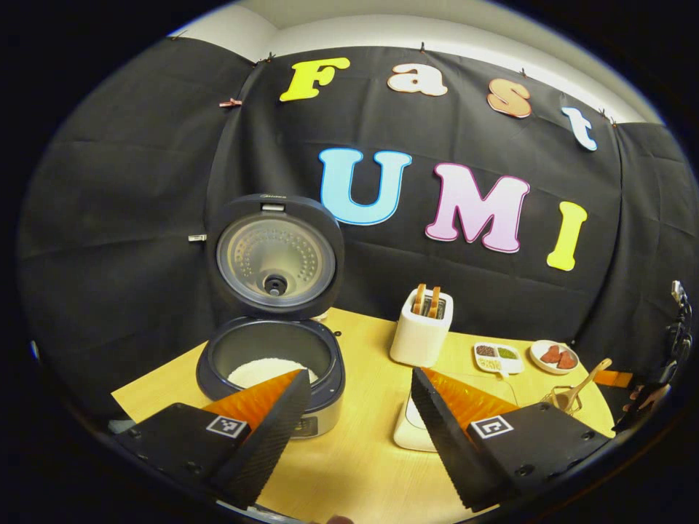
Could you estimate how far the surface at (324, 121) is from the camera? 28.9 inches or so.
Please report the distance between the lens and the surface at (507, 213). It's 24.9 inches away.
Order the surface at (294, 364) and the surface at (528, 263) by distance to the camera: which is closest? I'd say the surface at (294, 364).
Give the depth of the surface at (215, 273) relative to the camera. That's 14.5 inches.
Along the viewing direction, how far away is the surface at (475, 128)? I'd say 23.6 inches.
